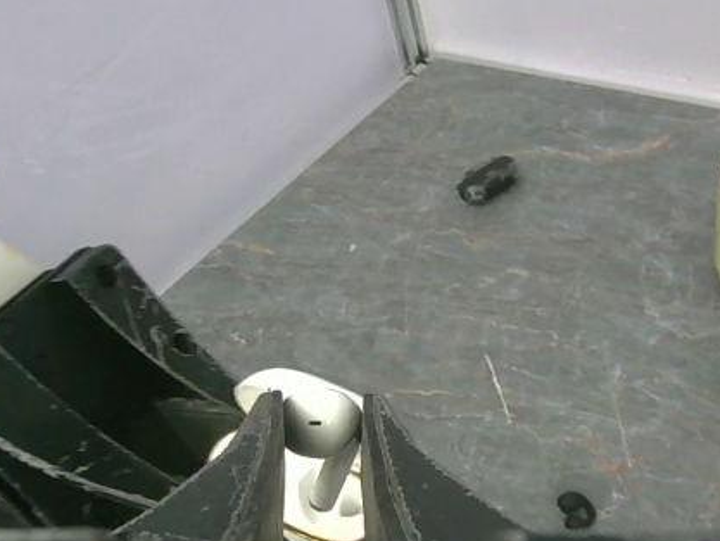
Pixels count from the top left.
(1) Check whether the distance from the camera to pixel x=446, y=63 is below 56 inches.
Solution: Yes
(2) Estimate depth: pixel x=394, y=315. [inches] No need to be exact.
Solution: 24 inches
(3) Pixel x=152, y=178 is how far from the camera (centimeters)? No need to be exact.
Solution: 76 centimeters
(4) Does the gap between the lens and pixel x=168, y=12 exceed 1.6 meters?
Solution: No
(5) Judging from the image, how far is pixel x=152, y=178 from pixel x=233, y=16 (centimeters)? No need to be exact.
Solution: 20 centimeters
